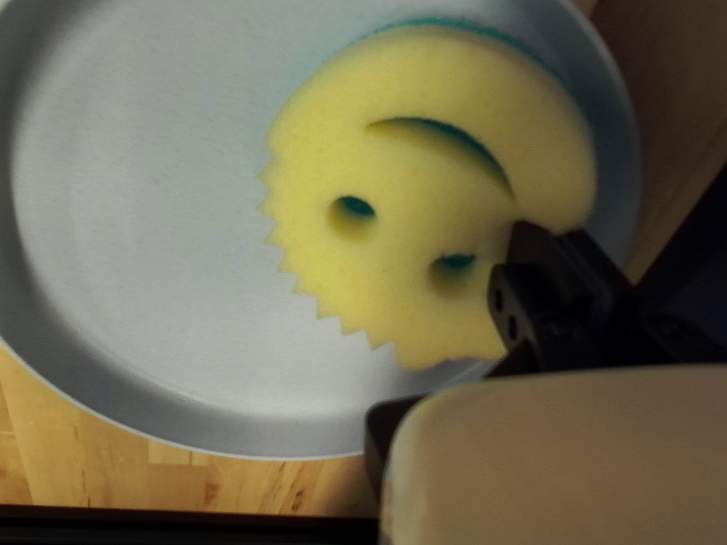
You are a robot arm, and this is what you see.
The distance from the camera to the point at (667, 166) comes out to 224mm.
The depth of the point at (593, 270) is 128mm.
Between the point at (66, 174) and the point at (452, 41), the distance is 140mm.
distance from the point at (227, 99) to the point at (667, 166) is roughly 175mm
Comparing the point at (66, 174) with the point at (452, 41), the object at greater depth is the point at (66, 174).
